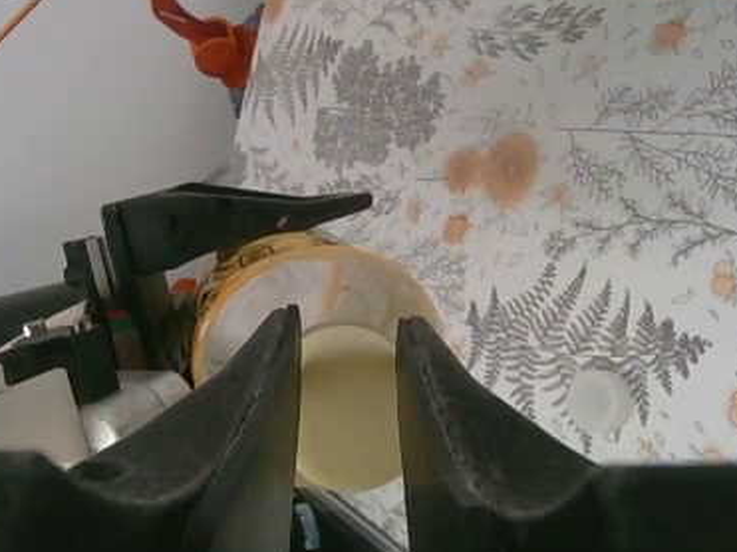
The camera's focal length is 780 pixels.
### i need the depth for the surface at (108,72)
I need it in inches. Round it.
29 inches.

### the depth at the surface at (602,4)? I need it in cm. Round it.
44 centimeters.

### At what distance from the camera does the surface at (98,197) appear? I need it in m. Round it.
0.77 meters.

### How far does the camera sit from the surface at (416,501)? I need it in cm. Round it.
11 centimeters.

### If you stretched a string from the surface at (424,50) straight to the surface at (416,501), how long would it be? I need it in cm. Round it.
49 centimeters.

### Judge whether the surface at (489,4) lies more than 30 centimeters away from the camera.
Yes.

